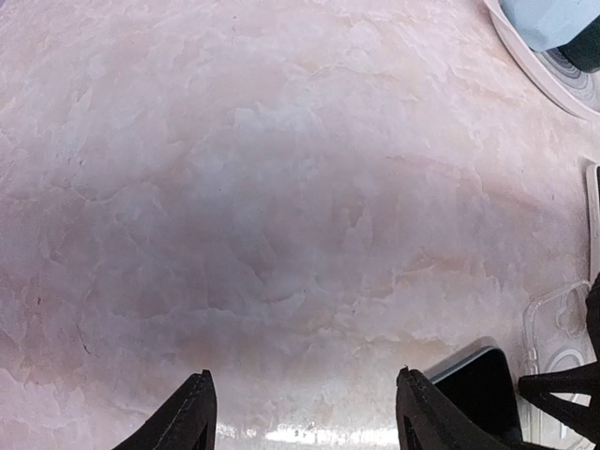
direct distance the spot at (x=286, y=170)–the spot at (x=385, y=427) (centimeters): 16.1
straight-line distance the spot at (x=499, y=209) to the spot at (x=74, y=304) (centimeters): 27.6
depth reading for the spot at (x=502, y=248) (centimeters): 19.3
